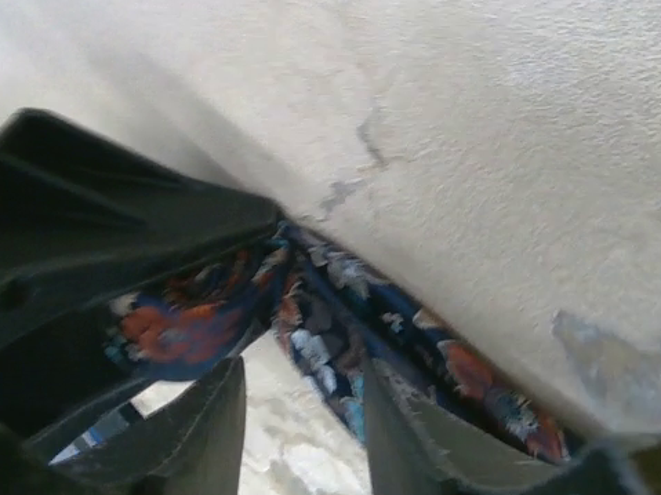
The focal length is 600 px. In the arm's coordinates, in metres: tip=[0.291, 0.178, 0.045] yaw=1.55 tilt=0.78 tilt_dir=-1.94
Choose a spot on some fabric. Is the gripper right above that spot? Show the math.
Fabric: at (290, 288)
Spot straight below the gripper: (383, 301)
Error right in the picture ~ -0.035 m
Error up in the picture ~ -0.011 m, after correcting for the viewing angle (in raw pixels, the point is above the landing spot)
Picture right, in the arm's axes = (cos(yaw), sin(yaw)) = (cos(1.55), sin(1.55)) = (0.021, 1.000)
Picture up, in the arm's axes = (-sin(yaw), cos(yaw)) = (-1.000, 0.021)
Move = error right * picture right + error up * picture up = -0.035 * (0.021, 1.000) + (-0.011) * (-1.000, 0.021) = (0.010, -0.035) m
Target = tip + move = (0.291, 0.178) + (0.010, -0.035) = (0.301, 0.143) m
Length of the move = sqrt(0.010**2 + (-0.035)**2) = 0.036 m
Lined up (within 0.02 m)? 0.036 >= 0.02, so no
